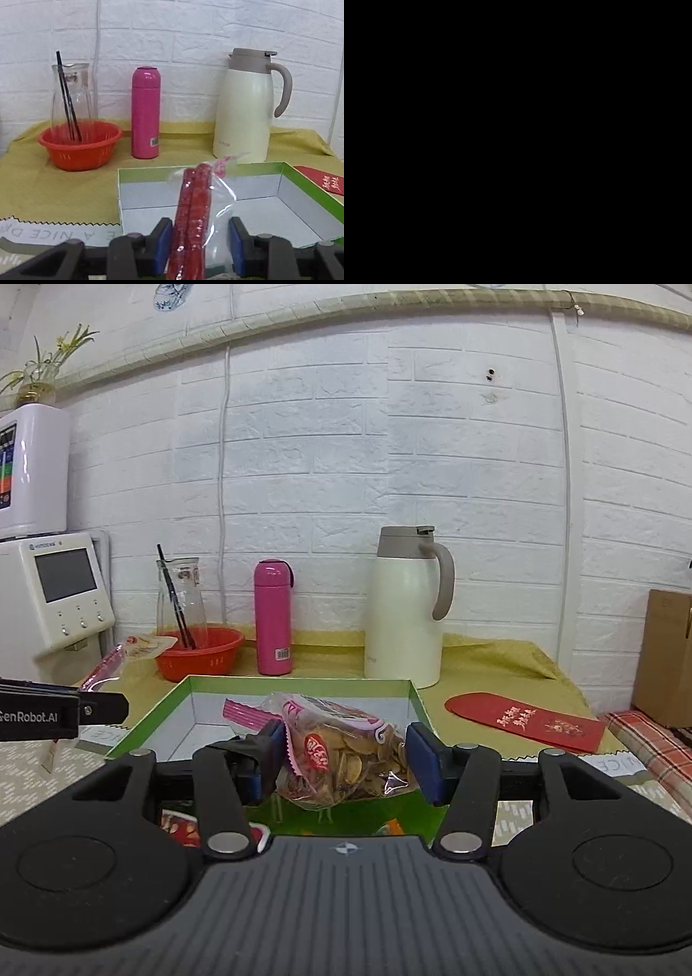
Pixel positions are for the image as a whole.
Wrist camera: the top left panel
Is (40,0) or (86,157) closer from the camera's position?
(86,157)

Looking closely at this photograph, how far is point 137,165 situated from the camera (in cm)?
59.4

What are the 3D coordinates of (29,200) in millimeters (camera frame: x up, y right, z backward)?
(-97, -243, -423)

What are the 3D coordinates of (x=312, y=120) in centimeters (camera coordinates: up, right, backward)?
(6.2, 40.2, -73.5)

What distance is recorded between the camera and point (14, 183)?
47.1 cm

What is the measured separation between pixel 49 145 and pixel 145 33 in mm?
334

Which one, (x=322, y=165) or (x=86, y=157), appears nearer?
(x=86, y=157)

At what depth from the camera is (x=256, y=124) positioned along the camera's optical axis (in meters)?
0.594

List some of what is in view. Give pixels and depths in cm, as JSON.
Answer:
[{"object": "open green box", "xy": [323, 197], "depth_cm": 35.2}]

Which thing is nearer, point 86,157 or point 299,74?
point 86,157

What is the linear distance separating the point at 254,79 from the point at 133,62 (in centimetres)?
28.3

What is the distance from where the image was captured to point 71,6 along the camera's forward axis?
58.9 centimetres

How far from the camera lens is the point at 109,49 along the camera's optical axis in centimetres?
63.5

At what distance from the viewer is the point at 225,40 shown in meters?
0.649

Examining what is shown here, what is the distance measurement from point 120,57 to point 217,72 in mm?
237

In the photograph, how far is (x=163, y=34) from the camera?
2.078 feet

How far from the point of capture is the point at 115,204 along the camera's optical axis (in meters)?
0.433

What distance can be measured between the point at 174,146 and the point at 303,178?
1.156ft
